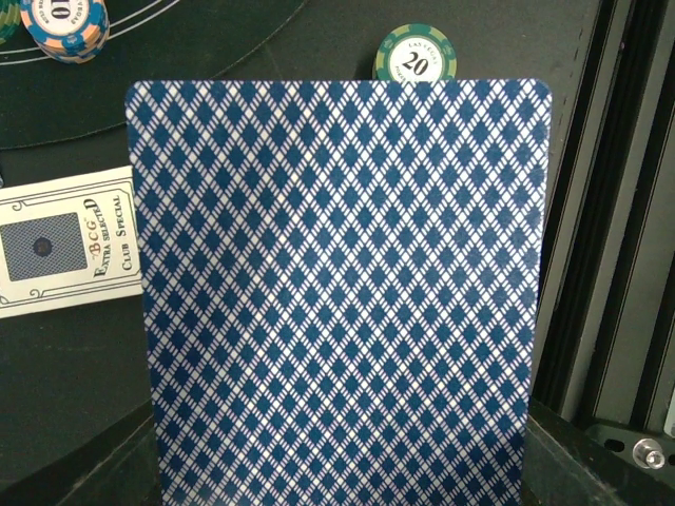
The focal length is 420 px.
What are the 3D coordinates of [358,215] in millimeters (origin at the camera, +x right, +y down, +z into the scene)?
(3, -6, 63)

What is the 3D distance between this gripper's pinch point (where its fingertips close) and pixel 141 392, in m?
0.177

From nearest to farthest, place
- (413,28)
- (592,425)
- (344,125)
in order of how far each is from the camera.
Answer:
(344,125)
(413,28)
(592,425)

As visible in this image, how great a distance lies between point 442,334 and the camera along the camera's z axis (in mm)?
66

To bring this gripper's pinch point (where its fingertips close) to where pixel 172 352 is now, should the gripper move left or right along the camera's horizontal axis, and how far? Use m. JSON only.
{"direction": "left", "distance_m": 0.027}

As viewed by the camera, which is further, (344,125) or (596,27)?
(596,27)

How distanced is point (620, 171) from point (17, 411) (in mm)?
359

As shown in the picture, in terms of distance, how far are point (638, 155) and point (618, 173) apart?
0.047ft

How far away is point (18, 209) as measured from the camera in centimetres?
20.6

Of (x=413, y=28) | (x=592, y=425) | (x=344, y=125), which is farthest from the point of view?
(x=592, y=425)

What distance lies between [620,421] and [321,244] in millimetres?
246

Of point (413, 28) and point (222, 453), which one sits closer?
point (222, 453)

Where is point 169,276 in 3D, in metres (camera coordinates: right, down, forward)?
(-0.026, 0.003, 0.063)

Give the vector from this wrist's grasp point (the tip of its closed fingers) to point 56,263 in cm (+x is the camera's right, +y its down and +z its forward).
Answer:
(-14.3, -3.0, 11.1)

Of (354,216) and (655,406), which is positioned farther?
(655,406)

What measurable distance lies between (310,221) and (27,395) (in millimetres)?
250

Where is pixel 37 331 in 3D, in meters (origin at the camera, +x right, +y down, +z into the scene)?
(-0.167, 0.042, 0.227)

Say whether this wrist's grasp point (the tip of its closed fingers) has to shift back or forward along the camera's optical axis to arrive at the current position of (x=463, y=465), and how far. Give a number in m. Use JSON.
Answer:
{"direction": "back", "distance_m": 0.026}

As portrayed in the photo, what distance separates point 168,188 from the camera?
0.201 feet

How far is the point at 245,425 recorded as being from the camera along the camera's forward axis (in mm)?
67

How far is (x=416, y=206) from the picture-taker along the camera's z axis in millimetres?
63

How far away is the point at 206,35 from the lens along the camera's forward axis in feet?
0.724

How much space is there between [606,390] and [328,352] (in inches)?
8.98

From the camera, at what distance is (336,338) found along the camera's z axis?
0.065 meters

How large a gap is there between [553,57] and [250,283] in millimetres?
234

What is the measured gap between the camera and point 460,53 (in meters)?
0.223

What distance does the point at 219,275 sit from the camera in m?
0.064
